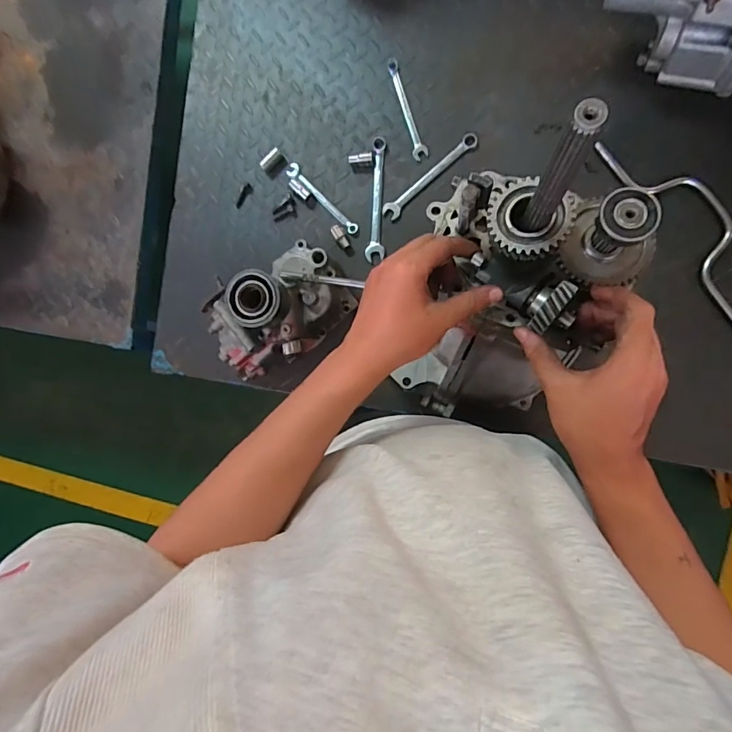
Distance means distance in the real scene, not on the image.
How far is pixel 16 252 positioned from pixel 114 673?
2.913 ft

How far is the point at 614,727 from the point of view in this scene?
0.513 ft

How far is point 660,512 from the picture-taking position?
1.115ft

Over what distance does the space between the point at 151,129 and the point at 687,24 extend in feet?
2.64

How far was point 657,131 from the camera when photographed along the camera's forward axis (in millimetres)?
659

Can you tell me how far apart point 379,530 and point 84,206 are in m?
0.85

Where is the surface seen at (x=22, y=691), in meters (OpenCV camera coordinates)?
(-0.137, 0.130, 0.181)

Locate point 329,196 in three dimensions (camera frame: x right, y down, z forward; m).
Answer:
(-0.059, -0.276, 0.737)

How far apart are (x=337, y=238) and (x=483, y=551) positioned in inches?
22.90

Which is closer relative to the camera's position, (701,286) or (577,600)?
(577,600)

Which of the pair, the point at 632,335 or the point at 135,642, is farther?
the point at 632,335

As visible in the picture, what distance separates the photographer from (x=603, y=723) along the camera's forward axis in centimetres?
15.8

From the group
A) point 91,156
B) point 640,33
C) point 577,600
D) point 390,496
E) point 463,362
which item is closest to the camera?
point 577,600

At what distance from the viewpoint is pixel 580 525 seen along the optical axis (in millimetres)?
273

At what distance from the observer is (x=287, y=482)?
379mm

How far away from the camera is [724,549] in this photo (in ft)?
4.06

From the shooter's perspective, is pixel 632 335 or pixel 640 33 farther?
pixel 640 33

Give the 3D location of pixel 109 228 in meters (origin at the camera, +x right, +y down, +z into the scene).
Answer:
(-0.453, -0.244, 0.801)

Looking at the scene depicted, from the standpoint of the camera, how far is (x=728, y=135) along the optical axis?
2.083ft

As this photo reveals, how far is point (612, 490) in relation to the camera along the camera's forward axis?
1.113ft

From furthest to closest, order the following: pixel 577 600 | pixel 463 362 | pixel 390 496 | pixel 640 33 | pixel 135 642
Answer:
1. pixel 640 33
2. pixel 463 362
3. pixel 390 496
4. pixel 577 600
5. pixel 135 642

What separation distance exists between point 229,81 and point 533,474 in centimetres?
78.2

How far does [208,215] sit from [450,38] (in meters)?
0.48
